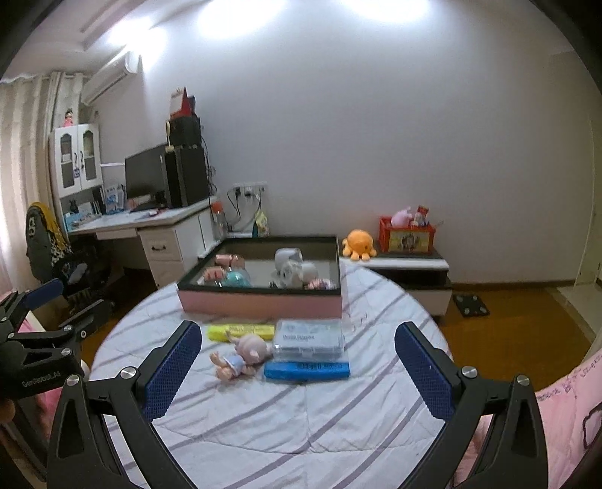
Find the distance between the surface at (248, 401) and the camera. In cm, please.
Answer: I'd estimate 22.3 cm.
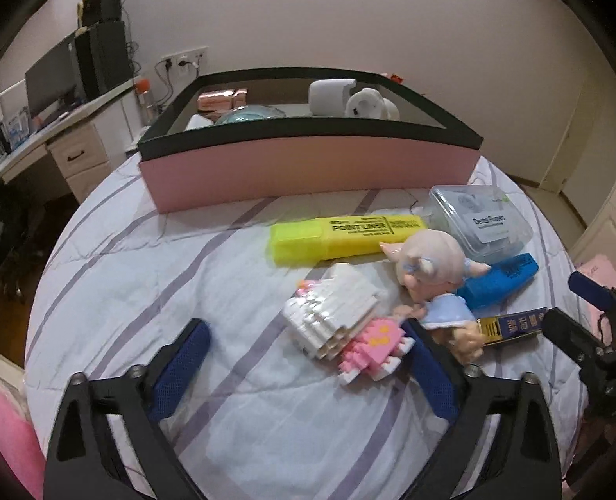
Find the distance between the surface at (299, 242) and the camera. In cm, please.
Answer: I'd estimate 12.8 cm.
